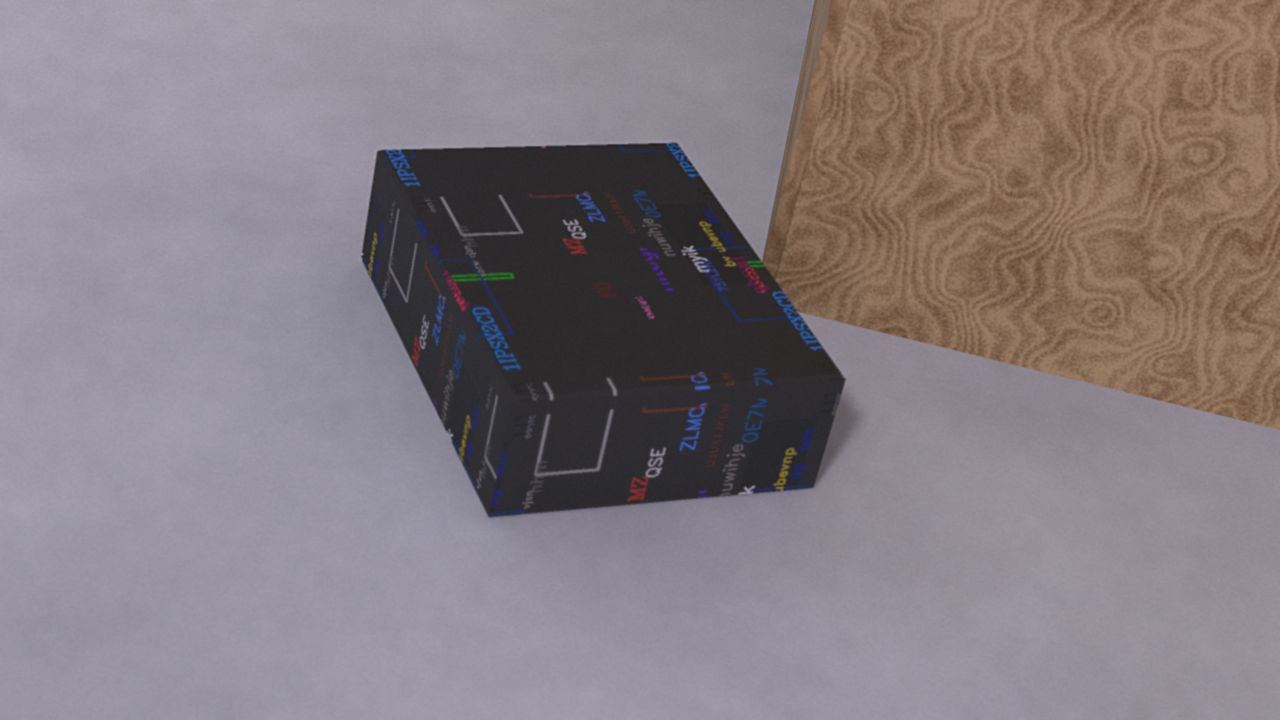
Pixel <1144, 674> and the box at <594, 327> are 12.7 cm apart.
The camera's distance to pixel <340, 386> comes out to 49.1 cm.
From where the picture was taken, the box at <594, 327> is about 47.4 cm away.
Between pixel <1115, 198> and pixel <169, 662>, the object deeper in the scene is pixel <1115, 198>.
Judging by eye, pixel <117, 715> is 40.2 cm from the camera.
